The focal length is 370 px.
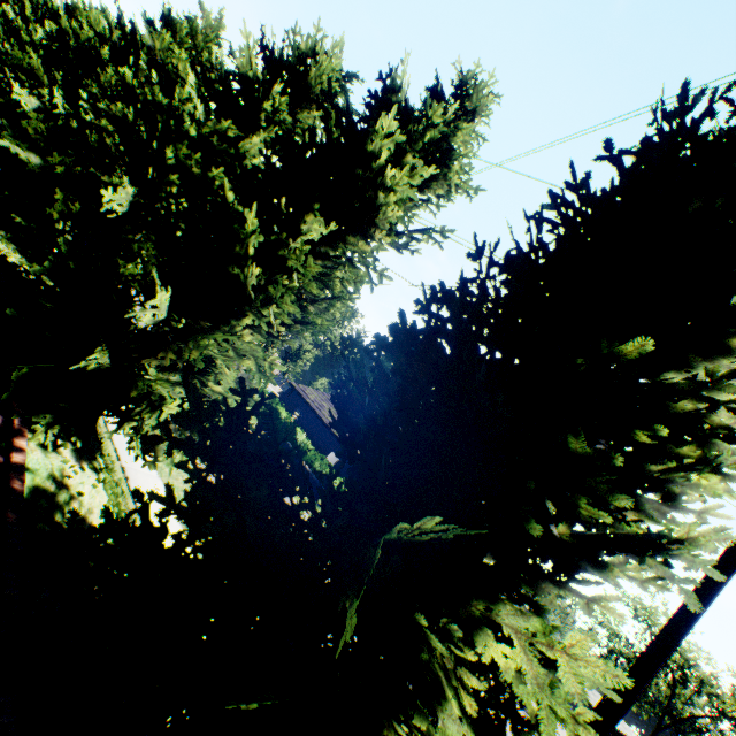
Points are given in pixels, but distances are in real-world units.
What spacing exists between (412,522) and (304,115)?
1202 centimetres

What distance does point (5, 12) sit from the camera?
36219 mm

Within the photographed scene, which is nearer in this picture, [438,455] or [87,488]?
[438,455]

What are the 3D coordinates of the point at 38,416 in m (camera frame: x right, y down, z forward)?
(-4.62, 0.68, 5.16)

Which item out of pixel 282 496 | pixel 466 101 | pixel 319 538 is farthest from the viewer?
pixel 466 101

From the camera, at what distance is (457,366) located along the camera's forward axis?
10.8ft

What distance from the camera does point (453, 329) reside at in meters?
3.37

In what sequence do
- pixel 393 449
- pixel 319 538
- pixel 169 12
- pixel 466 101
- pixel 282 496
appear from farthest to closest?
1. pixel 169 12
2. pixel 466 101
3. pixel 282 496
4. pixel 393 449
5. pixel 319 538

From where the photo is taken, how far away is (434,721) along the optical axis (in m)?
2.85

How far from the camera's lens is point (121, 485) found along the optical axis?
24.5 ft

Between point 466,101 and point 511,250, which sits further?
point 466,101

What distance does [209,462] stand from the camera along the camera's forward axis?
3598 millimetres

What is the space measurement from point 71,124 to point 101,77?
226 inches

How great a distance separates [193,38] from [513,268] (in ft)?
66.6

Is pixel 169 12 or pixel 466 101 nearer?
pixel 466 101

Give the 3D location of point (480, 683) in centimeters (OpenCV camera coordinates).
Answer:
(84, 236, 275)

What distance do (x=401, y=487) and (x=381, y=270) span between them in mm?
5450

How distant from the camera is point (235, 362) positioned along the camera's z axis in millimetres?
7055

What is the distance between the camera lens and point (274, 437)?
2480 millimetres

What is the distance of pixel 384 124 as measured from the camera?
20.2 ft

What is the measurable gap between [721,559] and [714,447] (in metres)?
2.81

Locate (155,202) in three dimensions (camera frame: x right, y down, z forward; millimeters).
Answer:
(-5793, -4505, 10047)

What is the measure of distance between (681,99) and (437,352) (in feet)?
11.7
